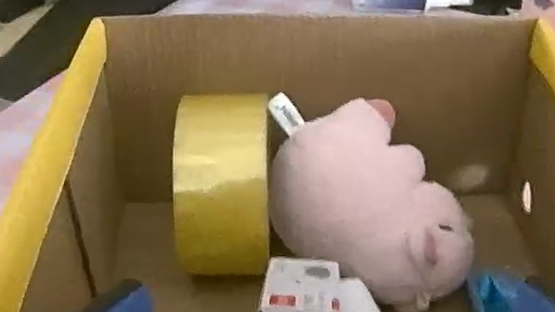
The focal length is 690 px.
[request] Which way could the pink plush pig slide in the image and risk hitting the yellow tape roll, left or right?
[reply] left
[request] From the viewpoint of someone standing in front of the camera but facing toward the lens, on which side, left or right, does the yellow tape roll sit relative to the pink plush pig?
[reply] right
